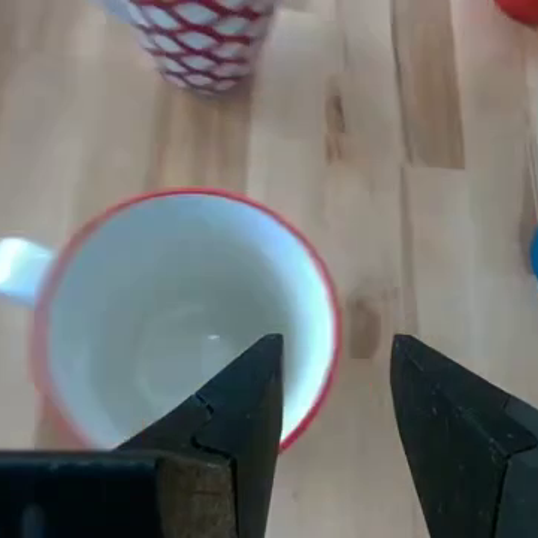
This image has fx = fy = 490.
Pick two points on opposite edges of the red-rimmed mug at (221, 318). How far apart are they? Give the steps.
Actual span ≈ 8.6 cm
Edge pixels: (33, 317), (339, 319)
Apparent span = √((339 − 33)² + (319 − 317)²) = 306 px
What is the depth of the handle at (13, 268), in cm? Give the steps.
Actual span ≈ 1.7 cm
Edge pixels: (2, 295), (25, 240)
Apparent span = √((25 − 2)² + (295 − 240)²) = 60 px
Depth = focal length × actual span ÷ apparent span = 490 × 1.7 ÷ 60 = 13.9 cm
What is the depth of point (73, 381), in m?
0.13
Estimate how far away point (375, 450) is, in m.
0.24
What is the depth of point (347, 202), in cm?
27.5
